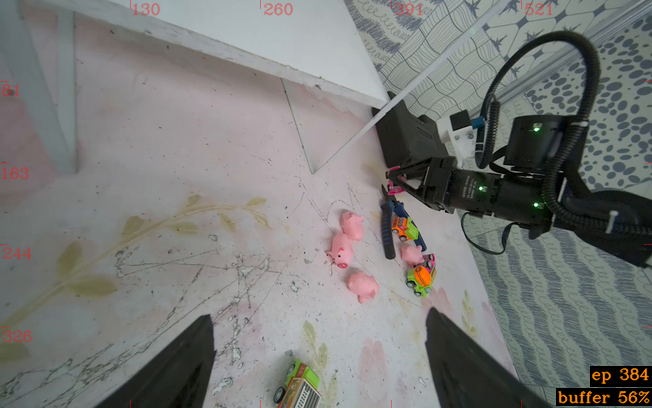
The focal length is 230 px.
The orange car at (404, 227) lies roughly 382 millimetres from the fingertips.
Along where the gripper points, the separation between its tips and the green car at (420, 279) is 235 millimetres.
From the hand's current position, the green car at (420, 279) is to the right.
